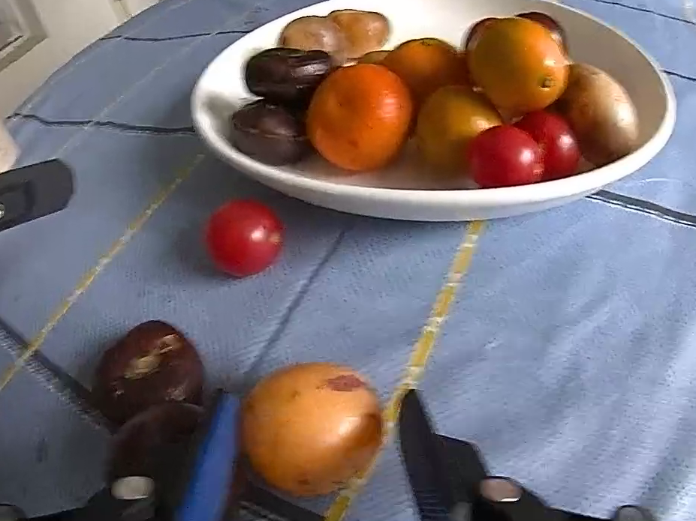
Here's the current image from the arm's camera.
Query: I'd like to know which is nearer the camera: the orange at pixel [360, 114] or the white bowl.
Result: The white bowl.
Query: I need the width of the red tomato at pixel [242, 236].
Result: 0.029 meters.
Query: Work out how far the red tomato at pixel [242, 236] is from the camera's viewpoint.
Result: 0.170 meters.
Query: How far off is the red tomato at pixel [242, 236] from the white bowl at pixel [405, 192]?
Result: 0.063 meters.
